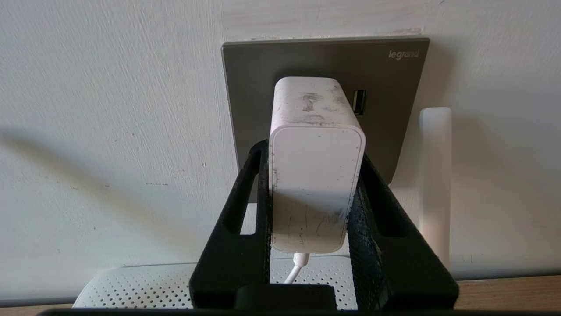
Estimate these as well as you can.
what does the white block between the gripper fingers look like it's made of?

hard plastic

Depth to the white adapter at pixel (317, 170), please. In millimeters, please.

95 millimetres from the camera.

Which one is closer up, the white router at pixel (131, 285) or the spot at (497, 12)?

The spot at (497, 12), I think.

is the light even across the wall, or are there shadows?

it's not even, there are soft shadows on the wall.

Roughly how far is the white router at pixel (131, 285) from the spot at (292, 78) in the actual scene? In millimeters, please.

Close to 190 millimetres.

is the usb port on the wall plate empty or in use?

the usb port is empty, with nothing plugged into it.

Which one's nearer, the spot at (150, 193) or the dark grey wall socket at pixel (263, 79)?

Looks like the dark grey wall socket at pixel (263, 79).

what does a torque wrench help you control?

how tightly a bolt is turned

